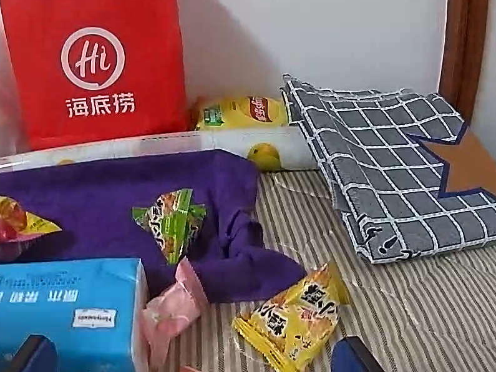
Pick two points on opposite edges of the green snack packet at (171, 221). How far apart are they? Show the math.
Physical size ≈ 4.7 cm
Edges: (153, 236), (194, 204)
Size in the image = √((194 - 153)² + (236 - 204)²) = 52 px
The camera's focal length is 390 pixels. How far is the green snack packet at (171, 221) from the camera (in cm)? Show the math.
Depth = focal length · physical size / size in the image = 390 · 4.7 / 52 = 35.2 cm
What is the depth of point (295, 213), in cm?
41.1
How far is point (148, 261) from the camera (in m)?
0.347
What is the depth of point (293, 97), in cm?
45.4
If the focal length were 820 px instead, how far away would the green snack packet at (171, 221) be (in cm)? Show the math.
Depth = focal length · physical size / size in the image = 820 · 4.7 / 52 = 74.1 cm
